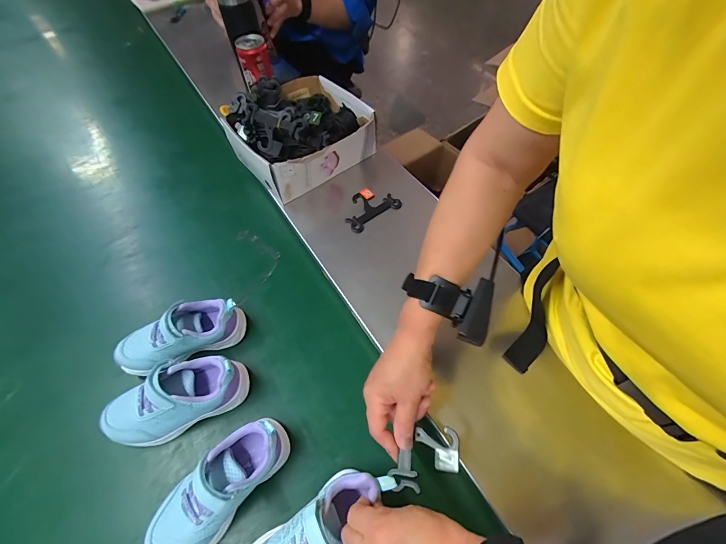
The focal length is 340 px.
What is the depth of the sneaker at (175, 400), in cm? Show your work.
Edge pixels: (104, 434), (243, 364)
Physical size across the view ≈ 18.8 cm
Size in the image = √((243 - 104)² + (434 - 364)²) = 156 px
Distance from the camera = focal length · physical size / size in the image = 340 · 18.8 / 156 = 41.0 cm
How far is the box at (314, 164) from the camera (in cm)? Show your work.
Edge pixels: (245, 167), (364, 102)
Physical size across the view ≈ 25.0 cm
Size in the image = √((364 - 245)² + (167 - 102)²) = 136 px
Distance from the camera = focal length · physical size / size in the image = 340 · 25.0 / 136 = 62.5 cm
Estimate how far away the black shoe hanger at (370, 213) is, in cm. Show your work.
Edge pixels: (345, 222), (390, 194)
Physical size across the view ≈ 9.3 cm
Size in the image = √((390 - 345)² + (222 - 194)²) = 53 px
Distance from the camera = focal length · physical size / size in the image = 340 · 9.3 / 53 = 59.7 cm
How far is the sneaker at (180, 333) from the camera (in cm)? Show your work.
Edge pixels: (113, 357), (244, 313)
Physical size across the view ≈ 18.6 cm
Size in the image = √((244 - 113)² + (357 - 313)²) = 138 px
Distance from the camera = focal length · physical size / size in the image = 340 · 18.6 / 138 = 45.8 cm
